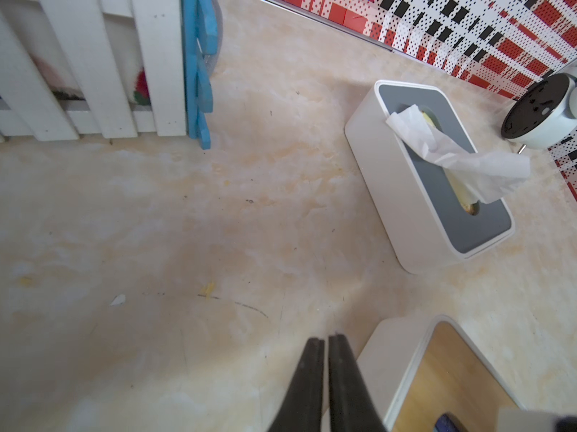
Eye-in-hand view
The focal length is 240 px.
1. Which way, and how far, should the hand shift sideways to be centered on the smooth grey lid, in cm?
right 13.3
2. What planar move lines the claw up with the white tissue near x=490, y=174, no forward motion, in cm?
right 13.1; up 2.7
3. How far is the smooth grey lid from where the picture was taken, in cm? Leave out the unit.
22.1
4. Give the depth of the white tissue near x=490, y=174 relative to the camera. I need it in cm. Leave out the unit.
19.1
